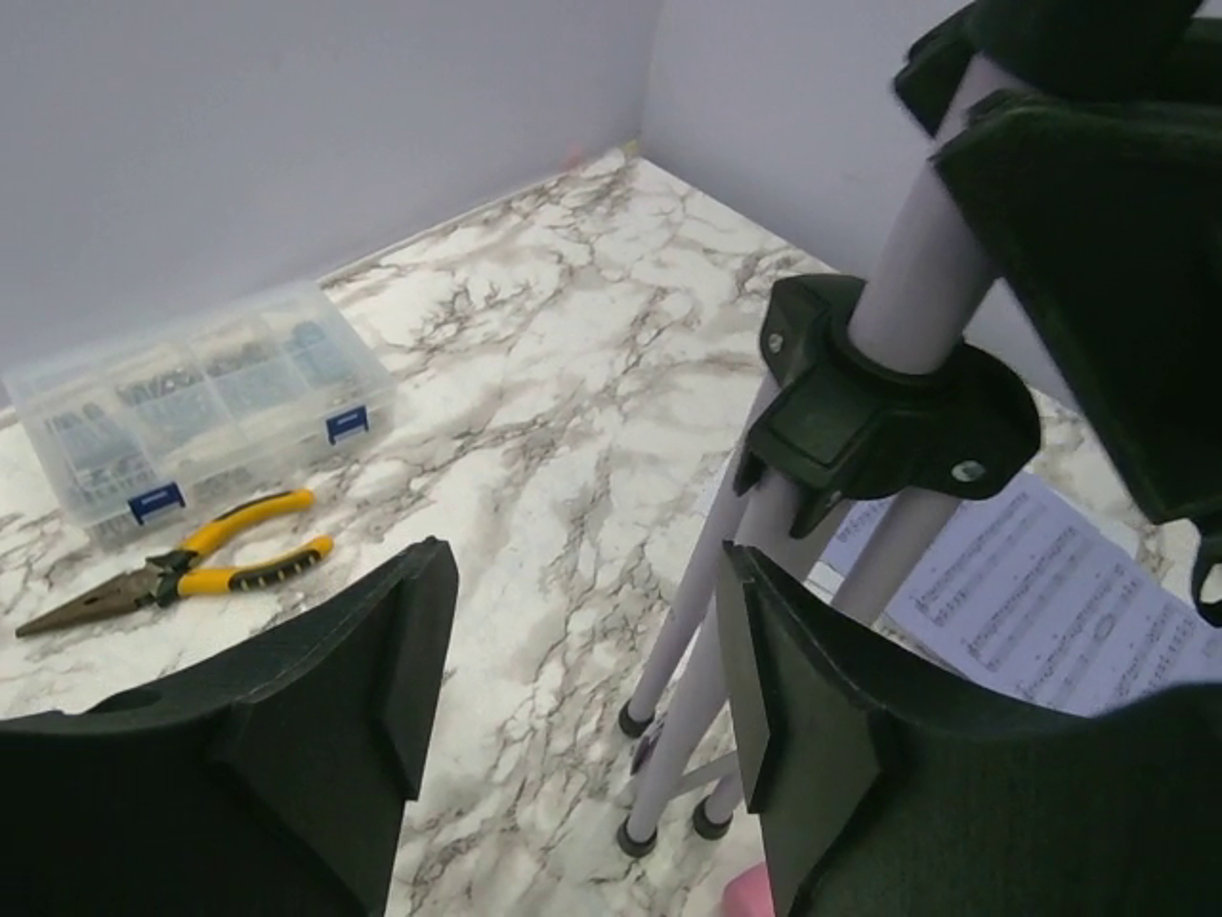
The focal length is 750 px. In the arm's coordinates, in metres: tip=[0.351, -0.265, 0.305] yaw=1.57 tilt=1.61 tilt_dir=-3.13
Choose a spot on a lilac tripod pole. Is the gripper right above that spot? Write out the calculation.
Lilac tripod pole: pixel (930, 281)
Spot straight below the gripper: (507, 899)
Gap right in the image ≈ 0.049 m
Gap up in the image ≈ 0.019 m
Image right, in the arm's axes = (cos(yaw), sin(yaw)) = (cos(1.57), sin(1.57)) = (0.001, 1.000)
Image up, in the arm's axes = (-sin(yaw), cos(yaw)) = (-1.000, 0.001)
Move = gap right × image right + gap up × image up = 0.049 × (0.001, 1.000) + 0.019 × (-1.000, 0.001) = (-0.019, 0.049) m
Target = tip + move = (0.351, -0.265) + (-0.019, 0.049) = (0.332, -0.216) m
Length of the move = √((-0.019)² + 0.049²) = 0.053 m
Lined up (within 0.02 m)? 0.053 ≥ 0.02, so no
